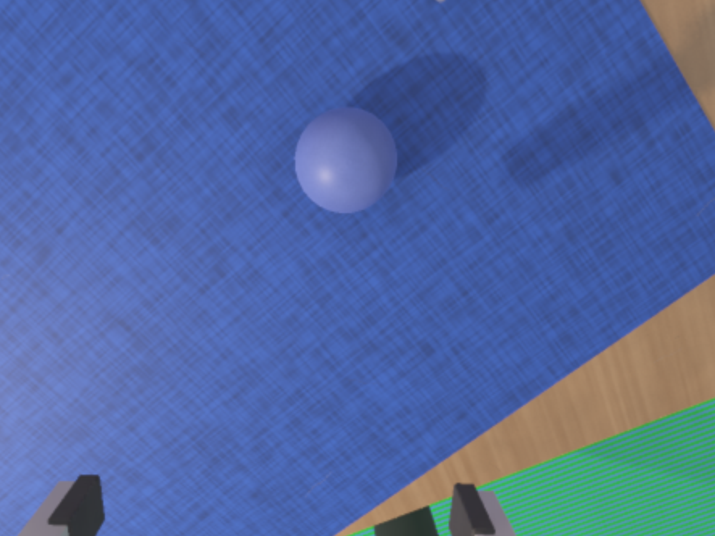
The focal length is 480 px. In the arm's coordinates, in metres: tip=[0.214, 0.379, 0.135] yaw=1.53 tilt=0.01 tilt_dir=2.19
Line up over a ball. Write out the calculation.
Ball: pixel (346, 160)
Where the gripper would land: (293, 340)
Error right in the image ≈ 0.020 m
Error up in the image ≈ 0.092 m
Image right, in the arm's axes = (cos(yaw), sin(yaw)) = (cos(1.53), sin(1.53)) = (0.041, 0.999)
Image up, in the arm's axes = (-sin(yaw), cos(yaw)) = (-0.999, 0.041)
Move = error right · image right + error up · image up = 0.020 · (0.041, 0.999) + 0.092 · (-0.999, 0.041) = (-0.091, 0.024) m
Goal = tip + move = (0.214, 0.379) + (-0.091, 0.024) = (0.123, 0.403) m
Length of the move = √((-0.091)² + 0.024²) = 0.094 m
Lined up before the move (within 0.02 m)? 0.094 ≥ 0.02, so no
